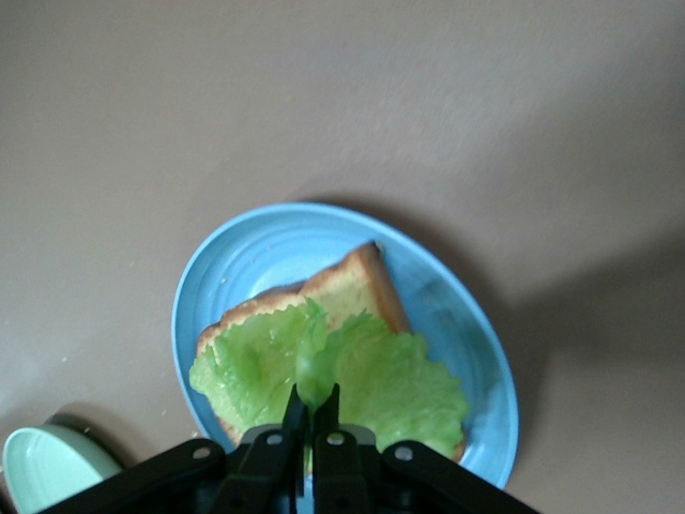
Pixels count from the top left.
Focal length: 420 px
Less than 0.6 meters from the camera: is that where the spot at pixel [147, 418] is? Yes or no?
Yes.
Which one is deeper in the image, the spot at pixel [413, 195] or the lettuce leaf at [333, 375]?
spot at pixel [413, 195]
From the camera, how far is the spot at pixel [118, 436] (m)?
0.352
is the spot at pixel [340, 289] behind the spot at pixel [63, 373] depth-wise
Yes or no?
No.
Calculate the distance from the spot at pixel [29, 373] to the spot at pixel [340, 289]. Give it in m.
0.365
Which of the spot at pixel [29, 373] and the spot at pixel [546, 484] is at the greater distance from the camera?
spot at pixel [29, 373]
